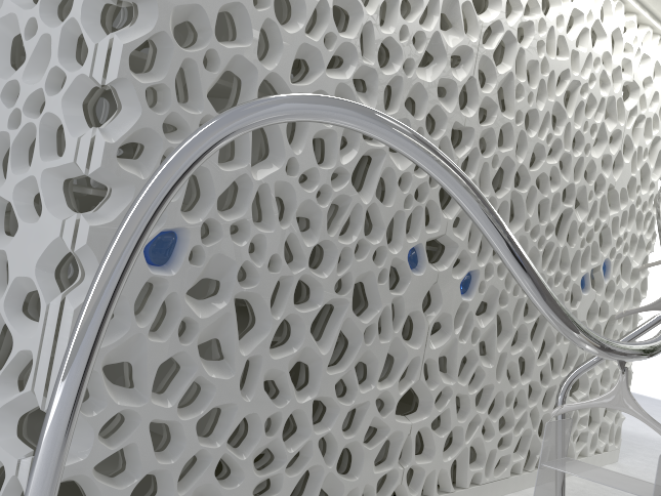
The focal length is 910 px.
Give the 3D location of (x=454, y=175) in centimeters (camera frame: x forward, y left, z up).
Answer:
(201, -28, 16)

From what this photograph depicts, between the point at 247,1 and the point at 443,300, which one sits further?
the point at 443,300

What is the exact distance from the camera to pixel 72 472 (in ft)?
9.53

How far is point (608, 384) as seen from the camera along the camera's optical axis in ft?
21.0

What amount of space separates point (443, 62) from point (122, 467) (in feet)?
7.36

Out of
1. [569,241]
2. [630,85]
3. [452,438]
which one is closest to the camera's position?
[452,438]

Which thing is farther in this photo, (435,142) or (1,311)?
(435,142)

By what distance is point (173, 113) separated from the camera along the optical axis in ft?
9.81

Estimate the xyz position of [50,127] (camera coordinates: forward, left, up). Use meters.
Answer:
(3.03, 0.91, 0.39)

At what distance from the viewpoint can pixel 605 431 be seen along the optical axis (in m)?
6.54

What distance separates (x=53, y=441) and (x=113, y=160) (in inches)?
48.3

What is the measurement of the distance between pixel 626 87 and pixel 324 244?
329 centimetres

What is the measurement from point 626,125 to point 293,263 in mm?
3372

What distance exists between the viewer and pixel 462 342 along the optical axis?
468cm

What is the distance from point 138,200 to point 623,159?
4842 millimetres

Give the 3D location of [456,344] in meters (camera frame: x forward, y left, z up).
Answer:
(4.64, -0.65, -0.50)

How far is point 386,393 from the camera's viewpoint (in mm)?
4216

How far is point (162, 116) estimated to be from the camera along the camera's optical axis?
9.68ft

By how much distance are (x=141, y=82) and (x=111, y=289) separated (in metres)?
1.24

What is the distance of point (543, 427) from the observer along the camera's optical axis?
226 inches

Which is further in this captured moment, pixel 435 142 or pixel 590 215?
pixel 590 215

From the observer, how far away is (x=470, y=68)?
4.33 meters

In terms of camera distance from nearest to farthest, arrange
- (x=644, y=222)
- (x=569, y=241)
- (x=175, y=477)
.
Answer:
(x=175, y=477) < (x=569, y=241) < (x=644, y=222)
